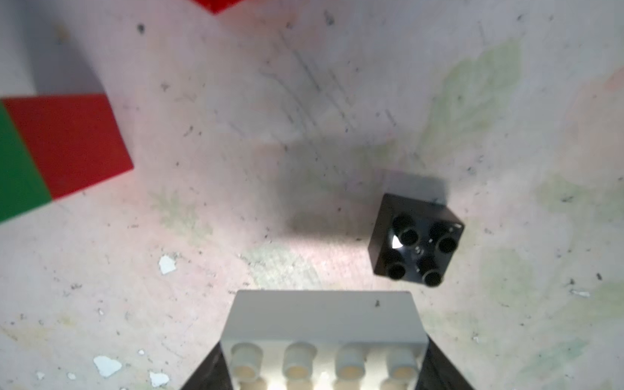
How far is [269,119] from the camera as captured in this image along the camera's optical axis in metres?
0.113

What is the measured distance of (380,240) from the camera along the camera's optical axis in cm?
11.4

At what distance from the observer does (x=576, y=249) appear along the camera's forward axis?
125 millimetres

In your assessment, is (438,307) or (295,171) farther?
(438,307)

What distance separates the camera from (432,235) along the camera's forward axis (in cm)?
10.6

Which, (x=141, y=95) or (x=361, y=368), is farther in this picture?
(x=141, y=95)

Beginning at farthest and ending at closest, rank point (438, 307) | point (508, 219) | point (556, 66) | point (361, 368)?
point (438, 307) → point (508, 219) → point (556, 66) → point (361, 368)

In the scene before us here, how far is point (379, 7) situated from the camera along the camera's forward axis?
3.78 inches

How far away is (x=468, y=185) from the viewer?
0.385ft

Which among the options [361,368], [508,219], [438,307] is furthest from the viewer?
[438,307]

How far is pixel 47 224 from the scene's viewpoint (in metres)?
0.140

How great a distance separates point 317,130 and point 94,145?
0.304 feet

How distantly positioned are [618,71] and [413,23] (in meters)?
0.084

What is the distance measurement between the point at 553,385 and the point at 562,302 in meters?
0.066

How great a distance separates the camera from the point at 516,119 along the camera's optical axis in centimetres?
10.6

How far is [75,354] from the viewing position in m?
0.174

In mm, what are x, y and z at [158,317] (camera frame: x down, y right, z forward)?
(71, -95, 158)

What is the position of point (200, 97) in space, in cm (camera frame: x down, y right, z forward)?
(-4.0, -4.9, 11.2)

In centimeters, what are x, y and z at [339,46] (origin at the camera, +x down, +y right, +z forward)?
(-5.5, 1.1, 10.1)

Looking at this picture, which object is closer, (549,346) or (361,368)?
(361,368)

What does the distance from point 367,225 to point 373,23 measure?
3.23 inches

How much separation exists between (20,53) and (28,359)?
0.191m
